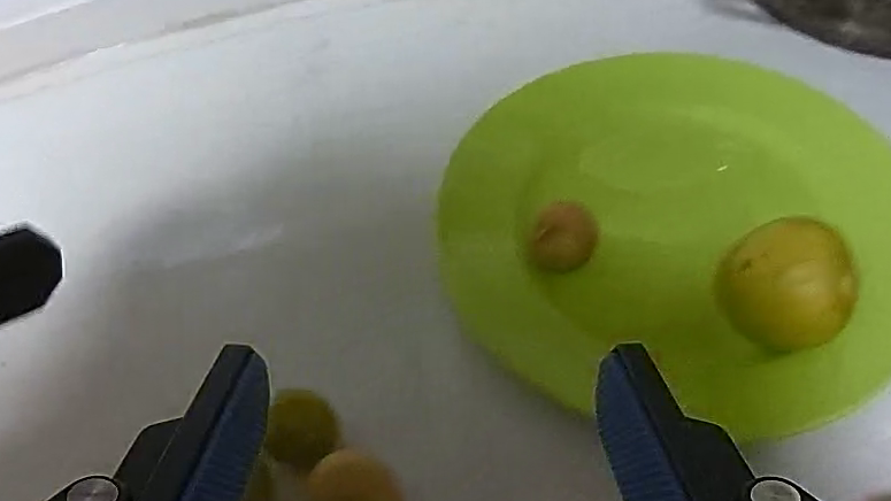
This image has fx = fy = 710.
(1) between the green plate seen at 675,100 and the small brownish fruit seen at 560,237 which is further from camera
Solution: The more distant is the green plate.
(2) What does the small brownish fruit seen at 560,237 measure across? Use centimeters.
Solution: Maybe 2.8 cm.
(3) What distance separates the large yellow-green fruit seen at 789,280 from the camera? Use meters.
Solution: Maybe 0.214 m.
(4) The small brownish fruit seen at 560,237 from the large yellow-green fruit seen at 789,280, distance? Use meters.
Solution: Straight line: 0.089 m.
